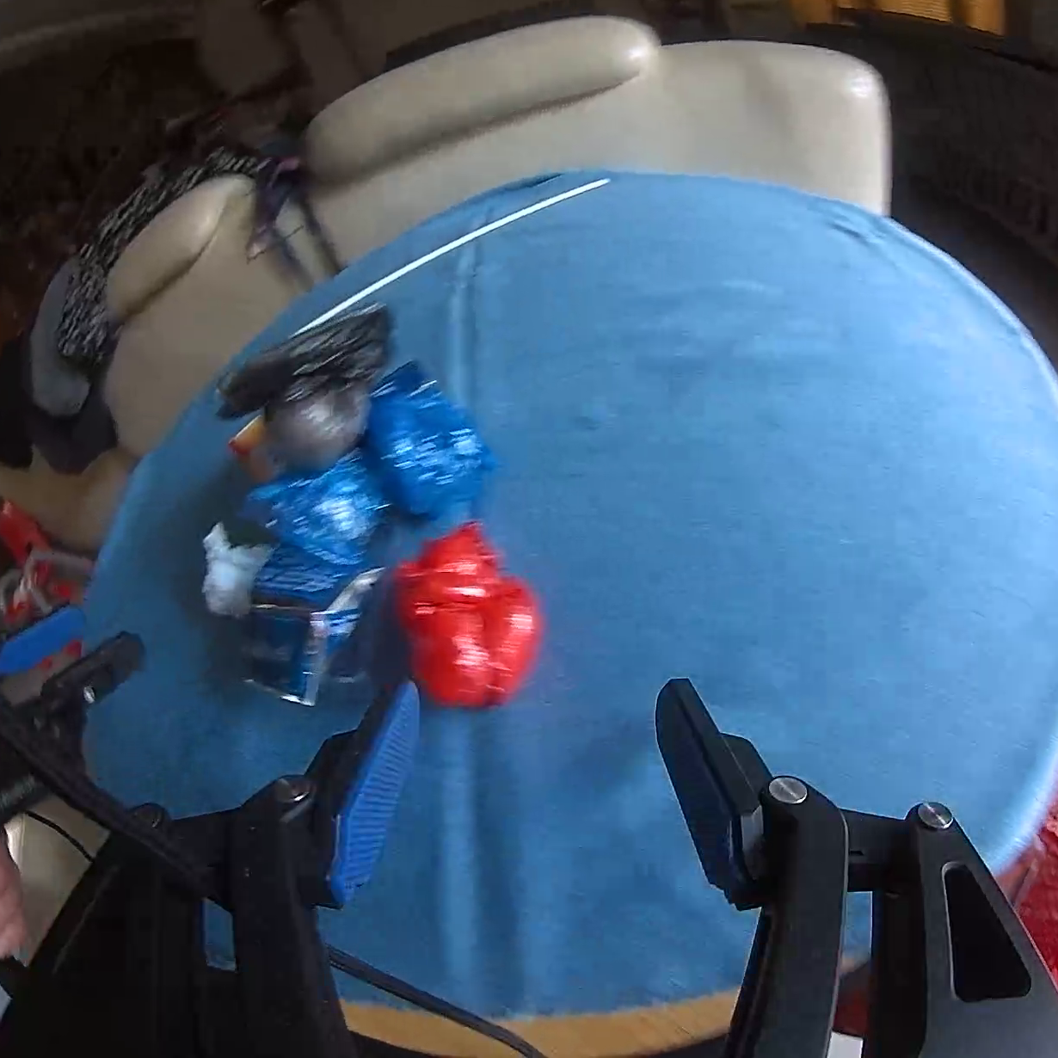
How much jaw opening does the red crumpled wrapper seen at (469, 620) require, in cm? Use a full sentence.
For the red crumpled wrapper seen at (469, 620), the width is 5.7 cm.
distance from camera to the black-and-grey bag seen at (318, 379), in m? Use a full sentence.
The estimated depth of the black-and-grey bag seen at (318, 379) from the camera is 0.219 m.
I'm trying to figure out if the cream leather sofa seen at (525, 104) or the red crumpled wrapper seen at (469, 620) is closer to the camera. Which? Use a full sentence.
Comparing the cream leather sofa seen at (525, 104) with the red crumpled wrapper seen at (469, 620), the nearer to the camera is the red crumpled wrapper.
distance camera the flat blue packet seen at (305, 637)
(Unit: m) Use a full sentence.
The flat blue packet seen at (305, 637) has a depth from the camera of 0.193 m.
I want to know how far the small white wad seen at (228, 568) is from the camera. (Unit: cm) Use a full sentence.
From where the picture was taken, the small white wad seen at (228, 568) is about 27.0 cm away.
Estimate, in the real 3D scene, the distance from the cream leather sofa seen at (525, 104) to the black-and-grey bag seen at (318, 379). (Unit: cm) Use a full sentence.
The cream leather sofa seen at (525, 104) and the black-and-grey bag seen at (318, 379) are 60.1 cm apart.
